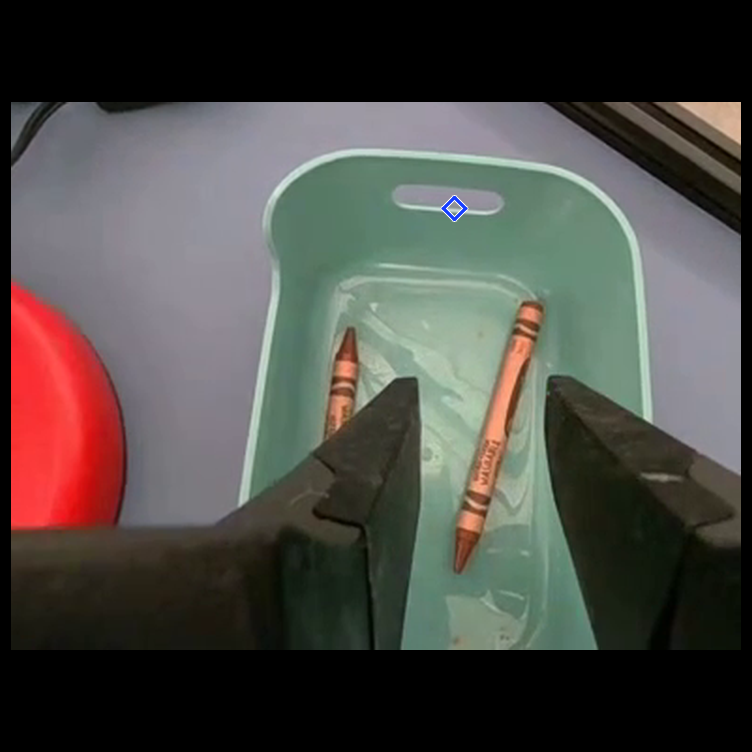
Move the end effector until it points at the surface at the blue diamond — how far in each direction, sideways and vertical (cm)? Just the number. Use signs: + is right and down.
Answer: -0.2, -1.7
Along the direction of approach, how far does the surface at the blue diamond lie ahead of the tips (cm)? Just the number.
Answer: 10.4
